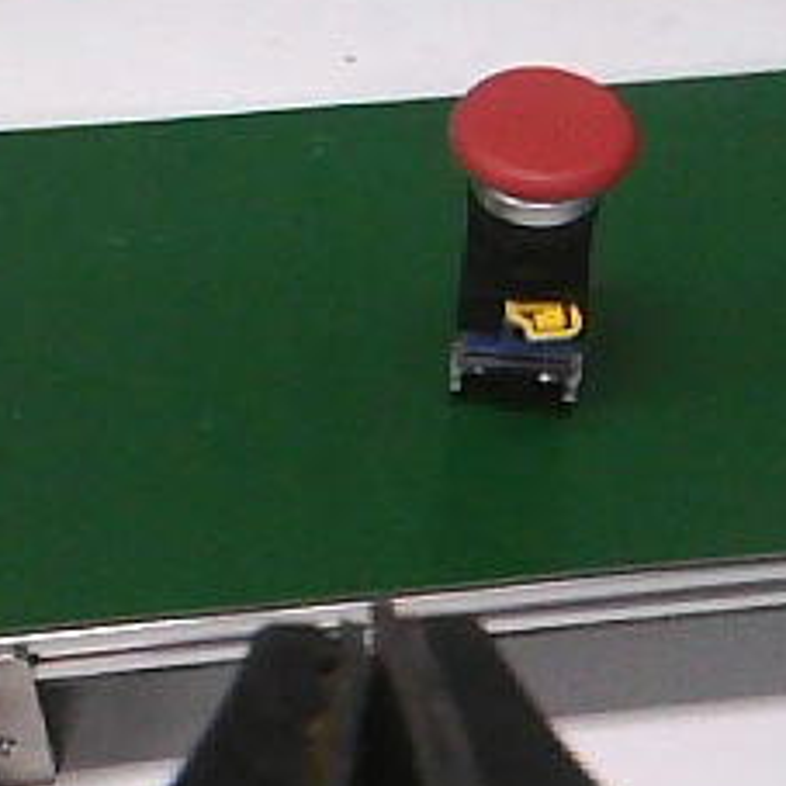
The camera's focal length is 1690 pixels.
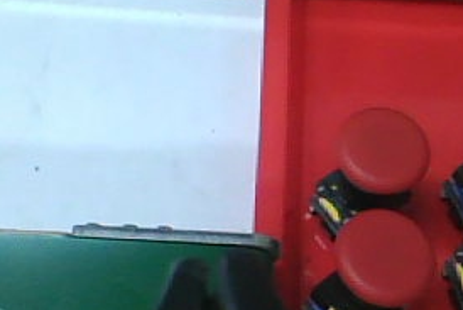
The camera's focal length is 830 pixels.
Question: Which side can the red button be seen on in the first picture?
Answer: right

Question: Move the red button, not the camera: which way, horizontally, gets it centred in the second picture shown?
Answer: left

